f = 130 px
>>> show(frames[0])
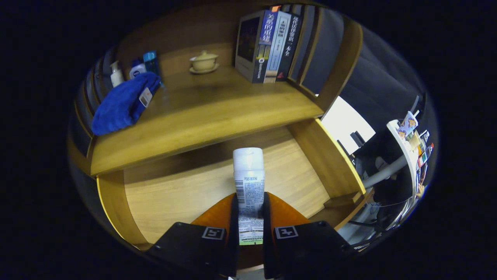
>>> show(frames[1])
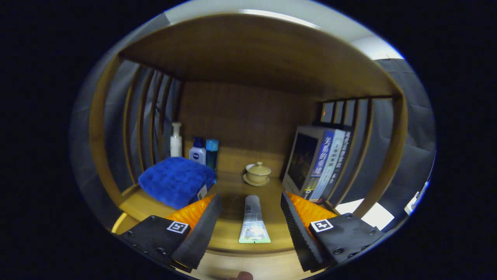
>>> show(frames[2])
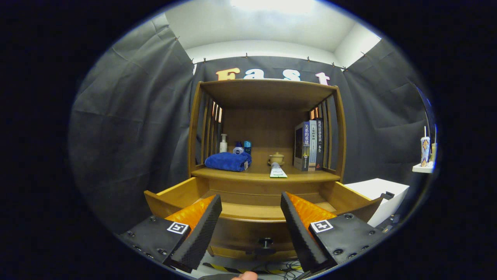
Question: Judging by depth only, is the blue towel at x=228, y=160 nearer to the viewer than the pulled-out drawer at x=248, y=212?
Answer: No.

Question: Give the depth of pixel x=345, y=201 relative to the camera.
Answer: 0.279 m.

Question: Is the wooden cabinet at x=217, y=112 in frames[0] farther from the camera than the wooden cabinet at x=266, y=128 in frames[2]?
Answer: No.

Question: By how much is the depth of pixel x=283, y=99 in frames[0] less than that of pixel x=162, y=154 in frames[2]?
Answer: 0.622 m.

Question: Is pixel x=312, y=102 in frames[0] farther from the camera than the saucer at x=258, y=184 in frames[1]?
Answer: No.

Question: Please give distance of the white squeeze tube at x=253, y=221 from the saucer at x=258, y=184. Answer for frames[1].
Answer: 0.186 m.

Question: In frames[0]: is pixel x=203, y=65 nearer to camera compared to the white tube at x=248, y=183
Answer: No.

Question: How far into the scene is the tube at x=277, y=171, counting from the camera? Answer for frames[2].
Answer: 0.456 m.

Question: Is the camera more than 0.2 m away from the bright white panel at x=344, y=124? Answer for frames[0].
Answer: Yes.

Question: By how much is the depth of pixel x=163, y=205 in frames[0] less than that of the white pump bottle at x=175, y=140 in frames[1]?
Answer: 0.215 m.

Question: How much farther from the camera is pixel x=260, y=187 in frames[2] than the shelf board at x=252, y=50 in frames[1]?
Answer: 0.332 m.

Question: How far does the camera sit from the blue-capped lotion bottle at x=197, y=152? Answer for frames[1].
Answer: 0.405 m.

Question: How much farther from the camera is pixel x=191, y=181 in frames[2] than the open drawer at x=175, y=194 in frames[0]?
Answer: 0.188 m.

